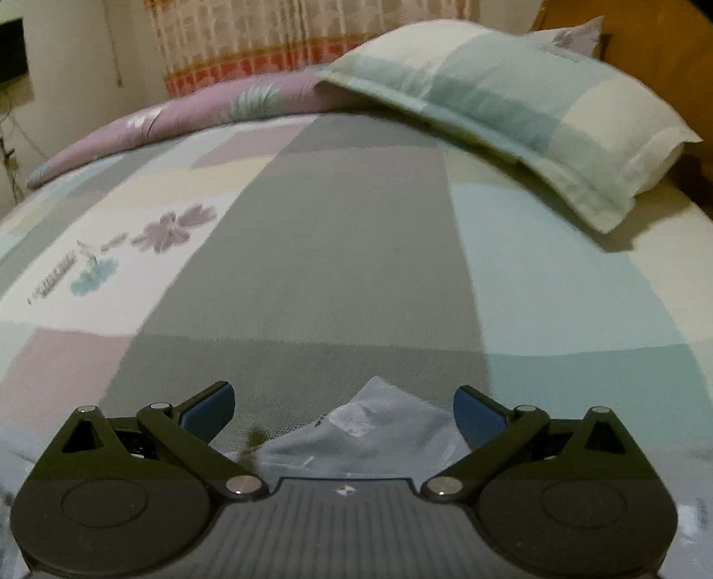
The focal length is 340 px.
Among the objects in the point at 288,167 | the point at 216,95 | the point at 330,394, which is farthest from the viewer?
the point at 216,95

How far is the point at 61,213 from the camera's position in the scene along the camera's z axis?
1.618 feet

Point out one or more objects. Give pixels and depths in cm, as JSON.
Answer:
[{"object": "grey garment", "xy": [376, 428], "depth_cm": 15.4}, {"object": "curtain", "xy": [266, 39], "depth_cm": 180.4}]

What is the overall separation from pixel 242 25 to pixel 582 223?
247.1 cm

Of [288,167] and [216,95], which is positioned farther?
[216,95]

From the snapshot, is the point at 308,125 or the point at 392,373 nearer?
the point at 392,373

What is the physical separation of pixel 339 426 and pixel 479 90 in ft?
1.445

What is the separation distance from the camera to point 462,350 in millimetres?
187

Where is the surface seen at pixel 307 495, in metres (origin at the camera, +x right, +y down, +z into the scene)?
(-0.009, 0.036, 0.052)

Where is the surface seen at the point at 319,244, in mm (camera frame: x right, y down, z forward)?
(-31, -37, 283)

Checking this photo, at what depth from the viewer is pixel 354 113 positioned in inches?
26.29

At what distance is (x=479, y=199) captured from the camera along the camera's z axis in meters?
0.330

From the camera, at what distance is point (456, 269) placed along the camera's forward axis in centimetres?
24.5

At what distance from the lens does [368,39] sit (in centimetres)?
179.8

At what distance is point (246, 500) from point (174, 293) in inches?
9.52

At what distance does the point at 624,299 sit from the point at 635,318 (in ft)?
0.068

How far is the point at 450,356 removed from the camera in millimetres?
184

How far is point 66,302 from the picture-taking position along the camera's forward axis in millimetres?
264
